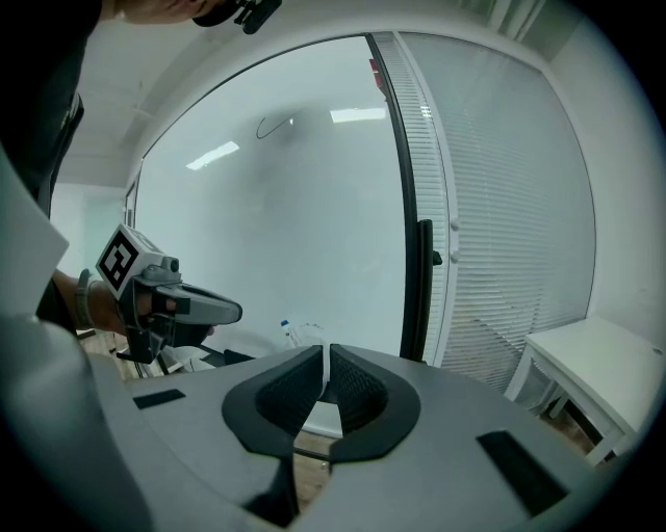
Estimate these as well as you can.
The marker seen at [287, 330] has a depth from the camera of thirty centimetres.
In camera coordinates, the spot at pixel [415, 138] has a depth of forty-three centimetres.
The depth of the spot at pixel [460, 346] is forty-seven centimetres.
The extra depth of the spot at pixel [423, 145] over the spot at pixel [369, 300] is seventeen centimetres.
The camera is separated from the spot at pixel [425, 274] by twenty-two centimetres.
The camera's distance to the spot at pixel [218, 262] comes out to thirty-two centimetres.
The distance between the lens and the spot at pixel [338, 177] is twenty-four centimetres.
